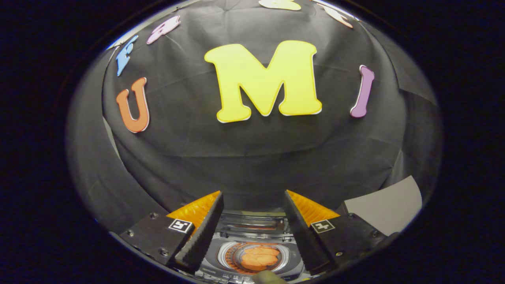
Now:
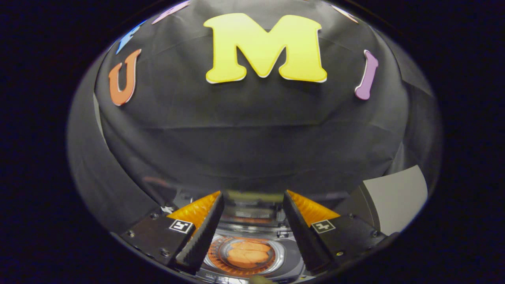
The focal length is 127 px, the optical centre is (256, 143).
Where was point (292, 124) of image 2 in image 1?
[294, 150]
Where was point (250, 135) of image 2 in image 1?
[258, 161]
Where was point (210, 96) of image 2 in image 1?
[220, 130]
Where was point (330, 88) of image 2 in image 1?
[326, 114]
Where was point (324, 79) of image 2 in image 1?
[319, 110]
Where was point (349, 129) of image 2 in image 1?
[346, 147]
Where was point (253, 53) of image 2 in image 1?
[254, 93]
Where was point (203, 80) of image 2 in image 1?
[215, 118]
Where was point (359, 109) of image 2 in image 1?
[356, 126]
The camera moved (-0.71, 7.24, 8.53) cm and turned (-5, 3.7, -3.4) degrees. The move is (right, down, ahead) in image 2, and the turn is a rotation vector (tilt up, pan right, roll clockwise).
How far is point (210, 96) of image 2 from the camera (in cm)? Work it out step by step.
In image 1: (220, 130)
Lens distortion: too large to triangulate
Estimated depth ≈ 36.1 cm
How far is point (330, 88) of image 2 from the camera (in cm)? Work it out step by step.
In image 1: (326, 114)
Lens distortion: too large to triangulate
Estimated depth ≈ 34.1 cm
